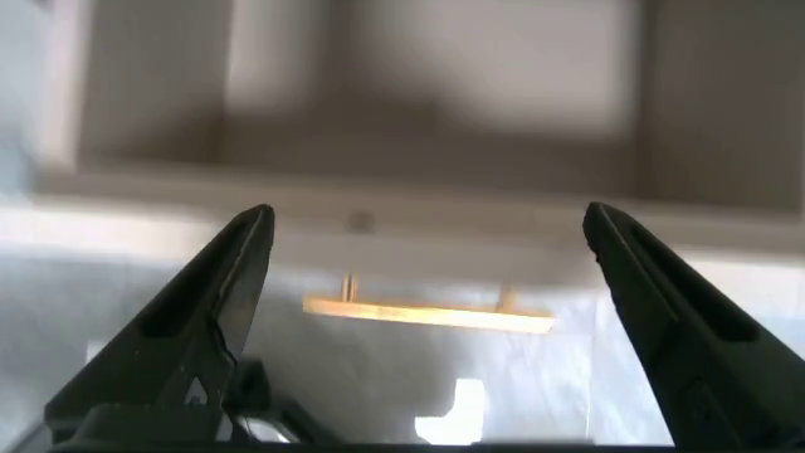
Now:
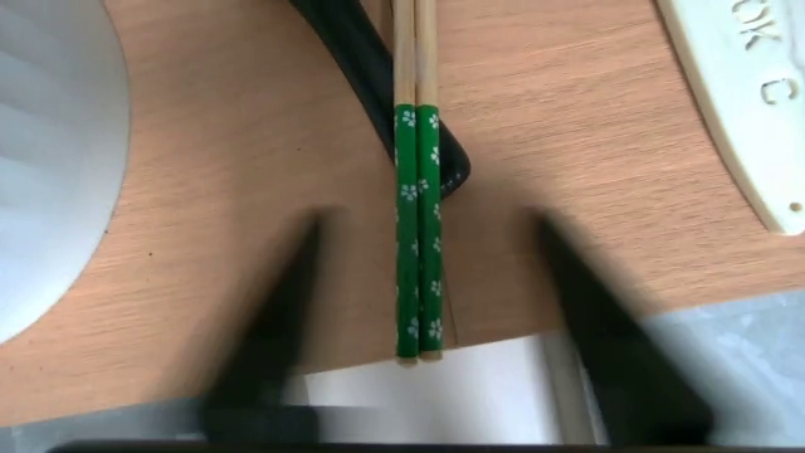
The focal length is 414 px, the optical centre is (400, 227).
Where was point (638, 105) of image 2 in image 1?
out of view
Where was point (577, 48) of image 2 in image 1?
out of view
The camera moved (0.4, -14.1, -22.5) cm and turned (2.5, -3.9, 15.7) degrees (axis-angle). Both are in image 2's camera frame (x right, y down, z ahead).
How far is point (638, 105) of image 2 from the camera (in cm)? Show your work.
In image 1: out of view, so can't triangulate
Depth: about 14.0 cm
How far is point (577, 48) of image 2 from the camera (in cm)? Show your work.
In image 1: out of view, so can't triangulate
Depth: about 13.9 cm
